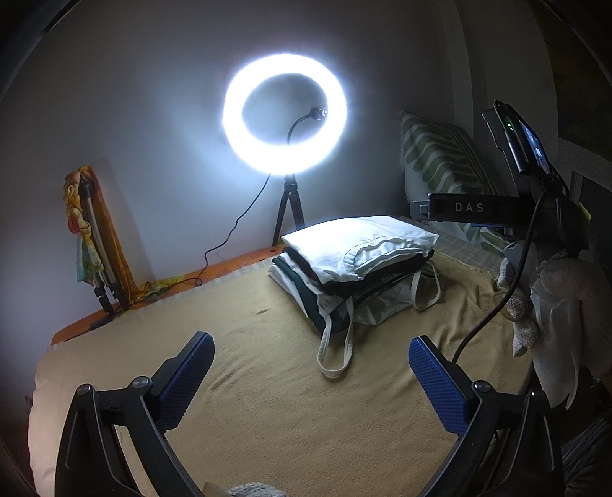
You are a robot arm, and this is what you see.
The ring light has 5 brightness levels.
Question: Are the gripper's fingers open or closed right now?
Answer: Open

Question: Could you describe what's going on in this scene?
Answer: A glowing ring light on a stand shines in a dim room, behind a surface covered with a tan blanket. A stack of folded fabric with straps sits on the blanket, with a green and white striped pillow behind it. A device on a black mount labelled DAS is on the right, and two blue-padded gripper fingers reach in from below.

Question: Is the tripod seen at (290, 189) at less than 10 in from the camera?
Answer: nope

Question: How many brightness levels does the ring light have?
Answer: 5

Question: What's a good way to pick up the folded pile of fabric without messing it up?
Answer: Support it from underneath, keeping it level

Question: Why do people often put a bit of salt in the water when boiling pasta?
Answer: To season the pasta

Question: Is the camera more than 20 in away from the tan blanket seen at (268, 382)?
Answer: nope

